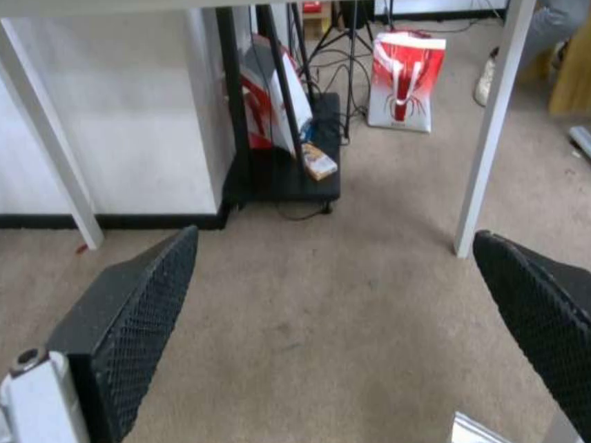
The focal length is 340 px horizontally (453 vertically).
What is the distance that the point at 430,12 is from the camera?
2.675 metres

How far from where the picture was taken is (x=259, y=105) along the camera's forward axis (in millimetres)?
1169

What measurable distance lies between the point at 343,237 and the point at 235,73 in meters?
0.518

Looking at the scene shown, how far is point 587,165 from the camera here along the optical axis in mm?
1264

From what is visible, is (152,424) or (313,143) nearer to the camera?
(152,424)

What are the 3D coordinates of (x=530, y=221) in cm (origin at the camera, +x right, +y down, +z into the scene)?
(78.9, -0.1, 108.5)

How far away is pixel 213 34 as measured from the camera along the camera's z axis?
1094mm

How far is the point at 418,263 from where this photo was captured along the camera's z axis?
100.3cm

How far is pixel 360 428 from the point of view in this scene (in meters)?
0.702

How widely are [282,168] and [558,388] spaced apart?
1191 millimetres

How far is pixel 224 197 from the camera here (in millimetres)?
1181

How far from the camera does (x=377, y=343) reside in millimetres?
839

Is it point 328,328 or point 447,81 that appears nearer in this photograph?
point 328,328

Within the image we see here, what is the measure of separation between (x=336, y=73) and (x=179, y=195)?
47.05 inches

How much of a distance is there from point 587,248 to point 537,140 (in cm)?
57.4

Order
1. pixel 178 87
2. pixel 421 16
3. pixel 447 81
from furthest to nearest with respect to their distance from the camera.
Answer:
pixel 421 16 > pixel 447 81 > pixel 178 87

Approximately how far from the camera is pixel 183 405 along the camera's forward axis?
775 mm

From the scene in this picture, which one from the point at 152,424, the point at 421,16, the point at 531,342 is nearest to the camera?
the point at 531,342

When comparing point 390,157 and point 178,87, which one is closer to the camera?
point 178,87

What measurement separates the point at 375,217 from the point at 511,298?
1079 millimetres

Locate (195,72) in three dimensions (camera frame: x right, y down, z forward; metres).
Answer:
(-0.286, -0.322, 0.970)

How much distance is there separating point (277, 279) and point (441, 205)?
2.056 ft

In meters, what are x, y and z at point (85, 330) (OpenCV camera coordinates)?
(-0.044, 0.017, 0.071)
